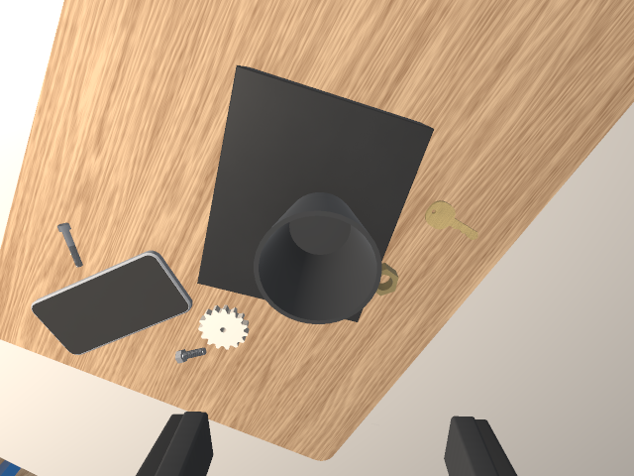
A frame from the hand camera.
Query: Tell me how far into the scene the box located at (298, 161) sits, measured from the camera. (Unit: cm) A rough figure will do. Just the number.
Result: 27
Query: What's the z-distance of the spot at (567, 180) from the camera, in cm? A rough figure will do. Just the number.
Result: 32
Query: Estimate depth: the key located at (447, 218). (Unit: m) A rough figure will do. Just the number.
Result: 0.33
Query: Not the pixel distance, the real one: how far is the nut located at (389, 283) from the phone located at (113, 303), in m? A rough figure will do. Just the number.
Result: 0.27
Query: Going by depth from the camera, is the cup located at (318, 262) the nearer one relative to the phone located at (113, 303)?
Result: Yes
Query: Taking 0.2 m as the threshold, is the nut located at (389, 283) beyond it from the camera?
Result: Yes
